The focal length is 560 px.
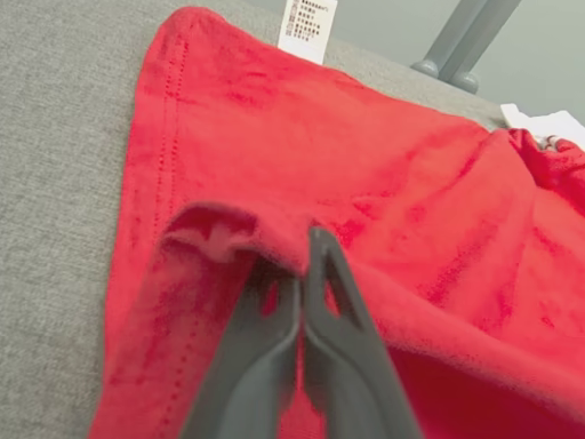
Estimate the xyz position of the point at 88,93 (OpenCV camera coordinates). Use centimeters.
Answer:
(-7.8, -4.8, 21.1)

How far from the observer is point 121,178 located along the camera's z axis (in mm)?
187

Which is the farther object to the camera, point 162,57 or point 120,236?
point 162,57

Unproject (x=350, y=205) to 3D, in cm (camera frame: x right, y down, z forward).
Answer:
(2.2, -0.6, 21.6)

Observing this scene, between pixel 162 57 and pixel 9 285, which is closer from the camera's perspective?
pixel 9 285

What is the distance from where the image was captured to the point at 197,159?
203 millimetres

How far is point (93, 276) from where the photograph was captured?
160 millimetres

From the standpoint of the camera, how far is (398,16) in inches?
26.05

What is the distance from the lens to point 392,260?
0.656 feet

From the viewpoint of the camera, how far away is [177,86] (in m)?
0.23

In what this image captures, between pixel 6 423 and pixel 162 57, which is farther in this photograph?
pixel 162 57

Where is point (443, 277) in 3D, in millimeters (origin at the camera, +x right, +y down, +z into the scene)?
(54, 20, 200)

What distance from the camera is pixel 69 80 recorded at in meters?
0.21

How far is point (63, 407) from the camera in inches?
5.29

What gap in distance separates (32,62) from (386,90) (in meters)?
0.18

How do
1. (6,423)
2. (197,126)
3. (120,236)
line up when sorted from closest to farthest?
1. (6,423)
2. (120,236)
3. (197,126)

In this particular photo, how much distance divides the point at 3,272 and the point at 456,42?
63.2cm

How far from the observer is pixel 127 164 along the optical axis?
0.625 ft

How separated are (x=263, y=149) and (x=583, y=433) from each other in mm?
144

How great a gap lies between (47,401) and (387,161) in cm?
16.4

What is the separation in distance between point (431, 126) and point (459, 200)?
58 millimetres

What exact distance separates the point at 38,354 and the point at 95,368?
0.048ft

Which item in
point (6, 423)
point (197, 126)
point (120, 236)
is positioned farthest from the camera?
point (197, 126)
